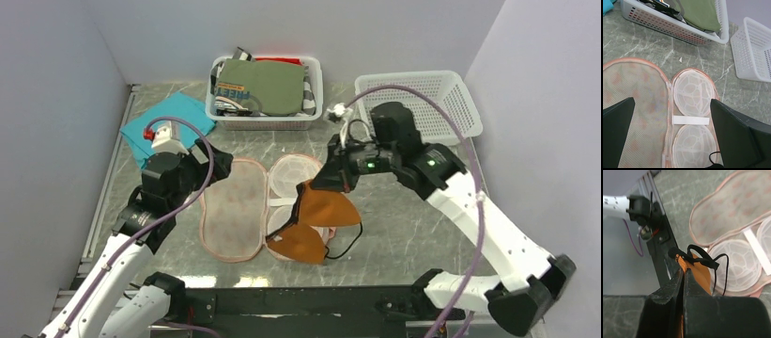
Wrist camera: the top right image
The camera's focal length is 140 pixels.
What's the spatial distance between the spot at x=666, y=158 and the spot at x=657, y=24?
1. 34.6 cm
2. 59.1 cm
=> 1.
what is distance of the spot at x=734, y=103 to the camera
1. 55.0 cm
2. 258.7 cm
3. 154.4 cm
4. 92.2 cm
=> 1.
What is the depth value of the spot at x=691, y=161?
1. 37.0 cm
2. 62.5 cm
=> 1.
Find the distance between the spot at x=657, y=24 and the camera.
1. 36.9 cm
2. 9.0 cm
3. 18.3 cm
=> 1.
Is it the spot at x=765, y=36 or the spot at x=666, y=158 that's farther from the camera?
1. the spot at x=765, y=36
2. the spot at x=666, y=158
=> 1.
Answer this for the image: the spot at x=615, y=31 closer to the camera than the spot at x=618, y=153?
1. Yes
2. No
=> 2.
